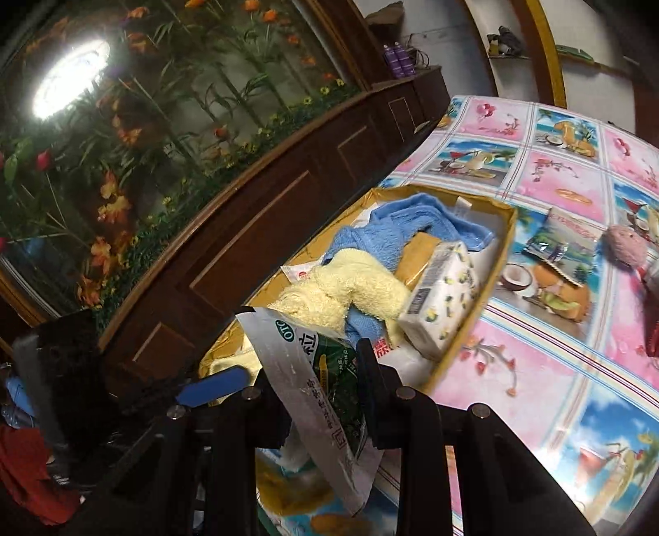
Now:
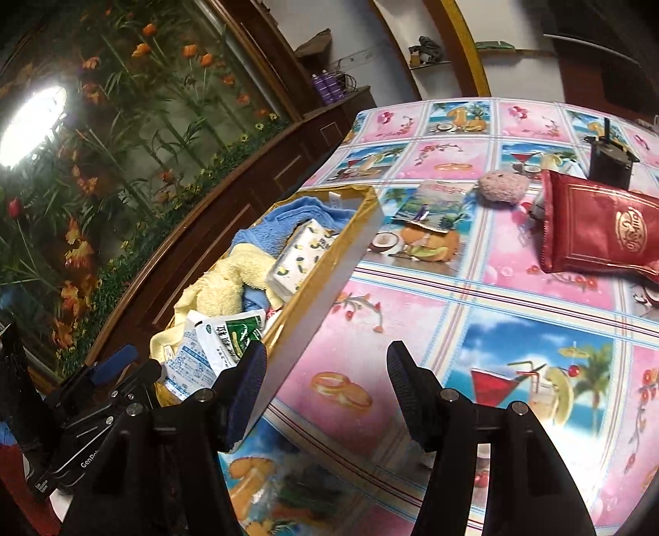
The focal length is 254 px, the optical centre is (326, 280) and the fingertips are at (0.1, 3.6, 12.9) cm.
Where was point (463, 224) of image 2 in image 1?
[592, 279]
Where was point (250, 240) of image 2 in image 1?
[365, 247]
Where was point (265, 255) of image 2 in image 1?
[386, 272]
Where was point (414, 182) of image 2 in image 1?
[538, 204]
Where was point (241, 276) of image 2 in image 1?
[355, 300]
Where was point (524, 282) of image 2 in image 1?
[633, 362]
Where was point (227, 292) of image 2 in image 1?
[334, 320]
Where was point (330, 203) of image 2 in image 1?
[454, 210]
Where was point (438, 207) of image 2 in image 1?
[572, 251]
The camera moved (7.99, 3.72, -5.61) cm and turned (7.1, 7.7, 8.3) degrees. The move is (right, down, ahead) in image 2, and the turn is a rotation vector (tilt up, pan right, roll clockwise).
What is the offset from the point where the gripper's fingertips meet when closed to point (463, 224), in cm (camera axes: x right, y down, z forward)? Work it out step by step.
Match in image 1: (592, 279)
Lens distortion: too large to triangulate
Depth ≈ 21.3 cm
Right of the camera ≈ 13.0 cm
Down from the camera ≈ -5.3 cm
From the fingertips = (right, down, depth) - fingertips = (13.0, -5.3, 21.3) - (0.1, 3.6, 12.9) = (12.9, -8.9, 8.4) cm
If I closed now, would that point be between the fingertips? no
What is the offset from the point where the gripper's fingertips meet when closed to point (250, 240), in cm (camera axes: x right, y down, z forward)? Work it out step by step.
Match in image 1: (365, 247)
Lens distortion: small
With the camera's turn undone = (365, 247) rotated by (-7.1, -7.7, -8.3) degrees = (328, 276)
Disparity in x = 328 - 250 = 78 px
Pixels from centre = 328 - 326 = 2 px
Depth = (focal length * move right - pixels from centre * move ahead) / disparity = (254 * 7.99 - 2 * (-5.61)) / 78 = (2029.46 - (-11.22)) / 78 = 2040.68 / 78 = 26.2 cm
Right of the camera ≈ -8.2 cm
Down from the camera ≈ -4.2 cm
From the fingertips = (right, down, depth) - fingertips = (-8.2, -4.2, 26.2) - (0.1, 3.6, 12.9) = (-8.3, -7.8, 13.3) cm
If I closed now, would that point be between the fingertips? no
